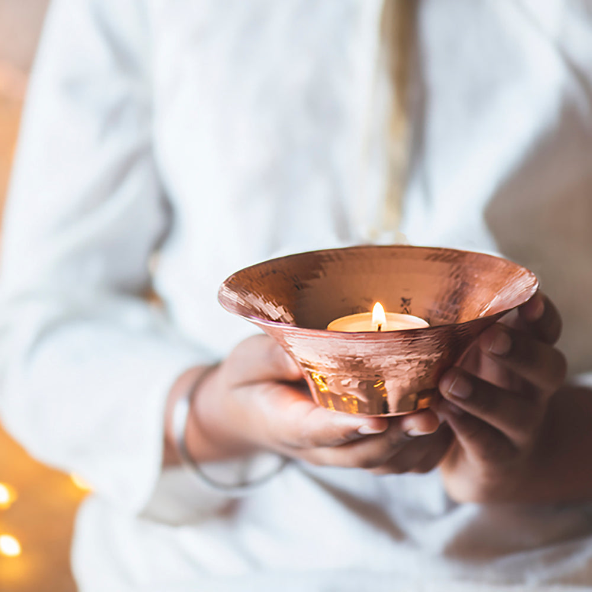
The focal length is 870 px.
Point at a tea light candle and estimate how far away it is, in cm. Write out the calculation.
Position in the image: (376, 322)
Edges: (329, 323), (428, 323)
Size in pixels = 428 - 329 = 99 px
True size ≈ 3.8 cm
Depth = focal length * true size / size in pixels = 870 * 3.8 / 99 = 33.4 cm
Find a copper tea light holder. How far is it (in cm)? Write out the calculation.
Position in the image: (356, 290)
Edges: (228, 309), (536, 290)
Size in pixels = sqrt((536 - 228)^2 + (309 - 290)^2) = 309 px
True size ≈ 11.9 cm
Depth = focal length * true size / size in pixels = 870 * 11.9 / 309 = 33.5 cm
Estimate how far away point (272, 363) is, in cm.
36.3
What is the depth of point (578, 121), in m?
0.499
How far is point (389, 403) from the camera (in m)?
0.322
